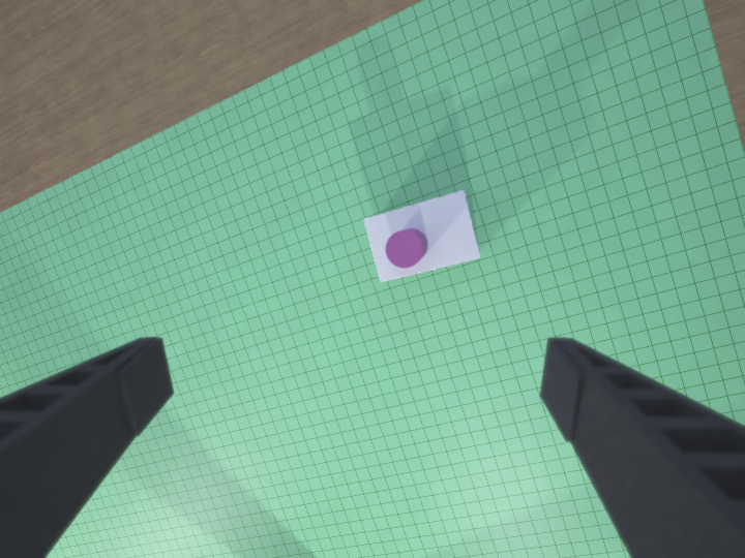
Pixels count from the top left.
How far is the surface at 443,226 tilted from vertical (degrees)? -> 90°
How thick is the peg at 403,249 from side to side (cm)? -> 2.4 cm
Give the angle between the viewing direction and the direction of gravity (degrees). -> 16°
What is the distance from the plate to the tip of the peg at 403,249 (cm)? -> 3.4 cm
